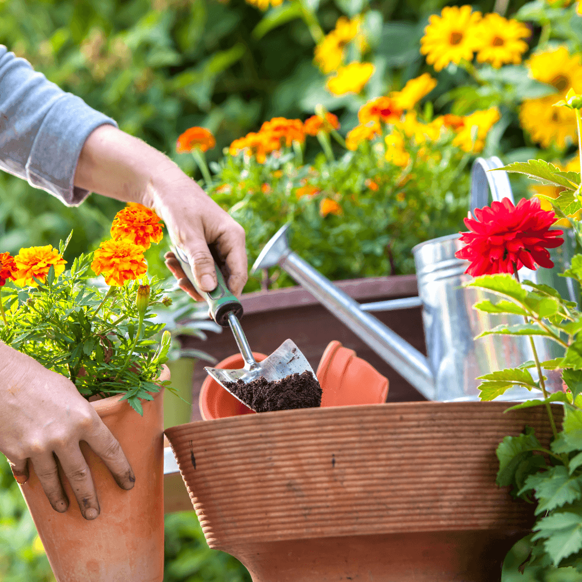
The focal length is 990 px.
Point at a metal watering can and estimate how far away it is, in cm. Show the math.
Location: (437, 308)
Endpoints: (251, 271), (559, 348)
Size in pixels = √((559 − 251)² + (348 − 271)²) = 317 px
Actual size ≈ 40.4 cm
Distance = focal length × actual size / size in pixels = 990 × 40.4 / 317 = 126.2 cm
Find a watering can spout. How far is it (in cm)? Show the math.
Location: (350, 314)
Endpoints: (267, 243), (434, 386)
Size in pixels = √((434 − 267)² + (386 − 243)²) = 220 px
Actual size ≈ 28.7 cm
Distance = focal length × actual size / size in pixels = 990 × 28.7 / 220 = 129.2 cm
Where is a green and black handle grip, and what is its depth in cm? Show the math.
Location: (214, 296)
Endpoints: (172, 247), (238, 319)
Size in pixels = √((238 − 172)² + (319 − 247)²) = 98 px
Actual size ≈ 10.9 cm
Distance = focal length × actual size / size in pixels = 990 × 10.9 / 98 = 110.1 cm
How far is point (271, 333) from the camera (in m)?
1.40
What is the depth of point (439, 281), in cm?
126.2
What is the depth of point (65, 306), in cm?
100.2
